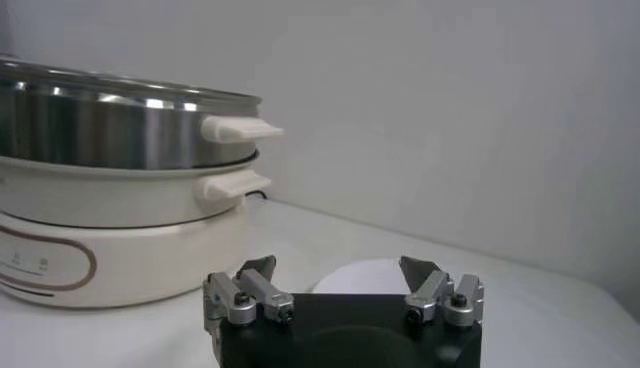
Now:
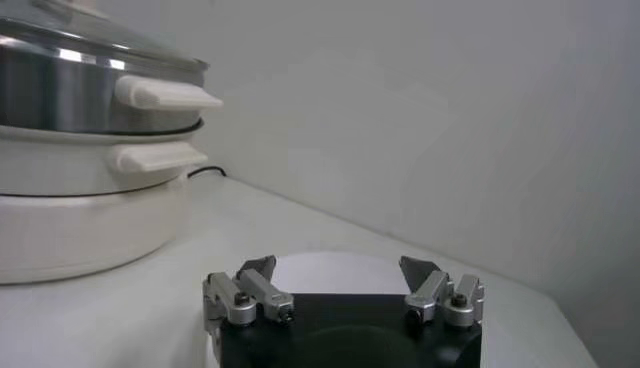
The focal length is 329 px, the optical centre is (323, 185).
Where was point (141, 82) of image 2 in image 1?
[221, 120]
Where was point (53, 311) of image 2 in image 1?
[159, 328]
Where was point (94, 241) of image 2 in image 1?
[184, 264]
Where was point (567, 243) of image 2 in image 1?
[611, 231]
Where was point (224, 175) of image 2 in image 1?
[265, 198]
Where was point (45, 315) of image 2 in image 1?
[153, 332]
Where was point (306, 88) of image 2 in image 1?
[338, 109]
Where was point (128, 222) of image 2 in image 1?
[209, 245]
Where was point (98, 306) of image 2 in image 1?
[193, 322]
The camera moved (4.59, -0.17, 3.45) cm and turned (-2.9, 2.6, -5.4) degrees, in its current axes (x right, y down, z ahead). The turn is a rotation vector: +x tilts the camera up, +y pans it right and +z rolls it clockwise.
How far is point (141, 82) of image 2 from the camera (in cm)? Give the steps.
Match in image 1: (221, 120)
Lens distortion: small
Corrected for the turn = (221, 120) rotated by (2.9, -2.6, 5.4) degrees = (211, 91)
Disparity in x = 211 - 141 = 70 px
Pixels from centre = 211 - 323 = -112 px
Depth = (focal length * move right - pixels from centre * move ahead) / disparity = (329 * 4.59 - (-112) * 3.45) / 70 = (1510.11 - (-386.4)) / 70 = 1896.51 / 70 = 27.1 cm
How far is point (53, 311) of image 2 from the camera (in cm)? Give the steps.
Match in image 1: (159, 328)
Lens distortion: small
Corrected for the turn = (159, 328) rotated by (2.9, -2.6, 5.4) degrees = (131, 295)
Disparity in x = 131 - 53 = 78 px
Pixels from centre = 131 - 323 = -192 px
Depth = (focal length * move right - pixels from centre * move ahead) / disparity = (329 * 4.59 - (-192) * 3.45) / 78 = (1510.11 - (-662.4)) / 78 = 2172.51 / 78 = 27.9 cm
